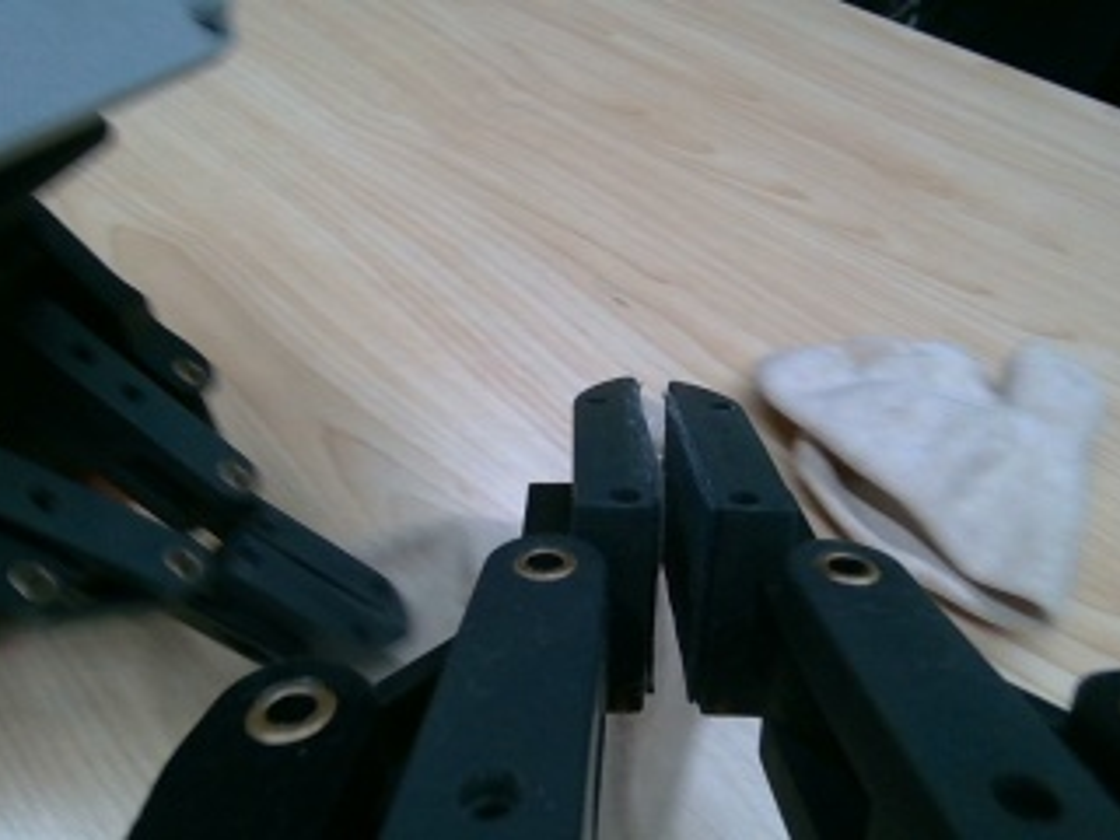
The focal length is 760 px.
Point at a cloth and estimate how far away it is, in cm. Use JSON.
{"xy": [939, 456], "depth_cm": 19.7}
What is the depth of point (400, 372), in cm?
23.2
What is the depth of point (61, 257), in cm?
14.0
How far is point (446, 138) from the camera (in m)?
0.329
